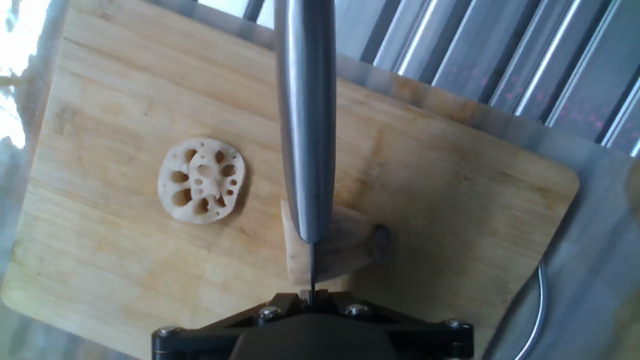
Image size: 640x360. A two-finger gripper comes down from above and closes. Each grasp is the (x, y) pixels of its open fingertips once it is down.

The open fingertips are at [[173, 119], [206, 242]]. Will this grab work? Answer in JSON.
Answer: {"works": true}

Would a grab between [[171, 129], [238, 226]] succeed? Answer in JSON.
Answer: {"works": true}

